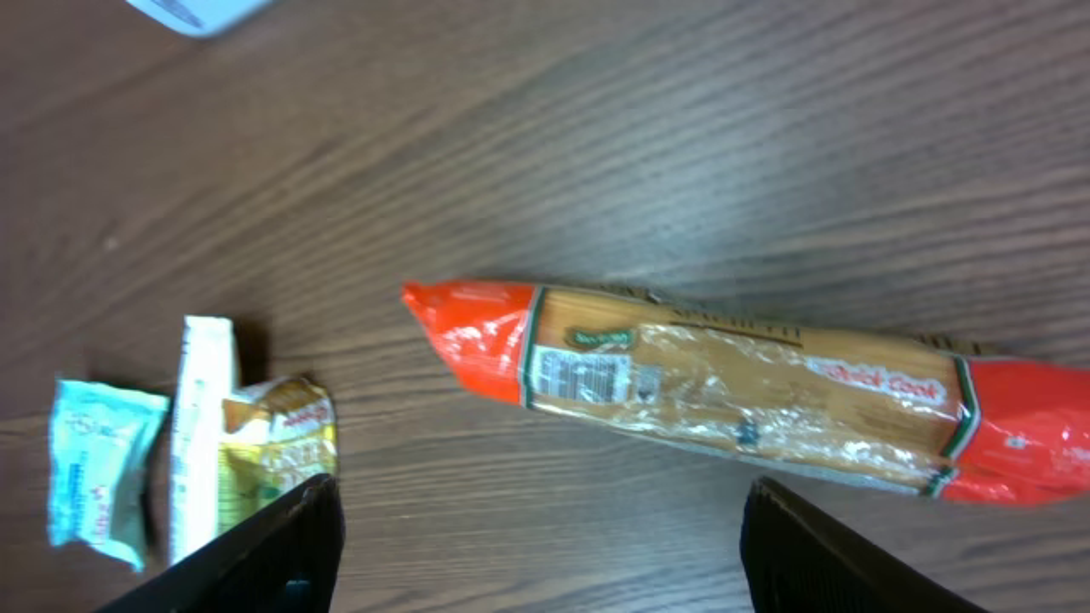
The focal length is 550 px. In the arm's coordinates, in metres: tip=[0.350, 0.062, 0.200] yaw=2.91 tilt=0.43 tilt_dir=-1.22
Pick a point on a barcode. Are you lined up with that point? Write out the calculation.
Barcode: at (585, 377)
Where the gripper would land: (627, 360)
Gap right in the image ≈ -0.019 m
Gap up in the image ≈ -0.008 m
Image right, in the arm's axes = (cos(yaw), sin(yaw)) = (cos(2.91), sin(2.91)) = (-0.973, 0.230)
Image up, in the arm's axes = (-sin(yaw), cos(yaw)) = (-0.230, -0.973)
Move = gap right * image right + gap up * image up = -0.019 * (-0.973, 0.230) + (-0.008) * (-0.230, -0.973) = (0.020, 0.003) m
New position = tip + move = (0.350, 0.062) + (0.020, 0.003) = (0.370, 0.065) m
Distance to move = sqrt(0.020^2 + 0.003^2) = 0.02022 m
Lined up (within 0.02 m)? 0.02022 >= 0.02, so no
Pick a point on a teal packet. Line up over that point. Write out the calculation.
Teal packet: at (108, 418)
Where the gripper would land: (627, 360)
Gap right in the image ≈ -0.345 m
Gap up in the image ≈ -0.062 m
Image right, in the arm's axes = (cos(yaw), sin(yaw)) = (cos(2.91), sin(2.91)) = (-0.973, 0.230)
Image up, in the arm's axes = (-sin(yaw), cos(yaw)) = (-0.230, -0.973)
Move = gap right * image right + gap up * image up = -0.345 * (-0.973, 0.230) + (-0.062) * (-0.230, -0.973) = (0.350, -0.019) m
New position = tip + move = (0.350, 0.062) + (0.350, -0.019) = (0.700, 0.043) m
Distance to move = sqrt(0.350^2 + (-0.019)^2) = 0.351 m
Lined up before moving (within 0.02 m)? 0.351 >= 0.02, so no
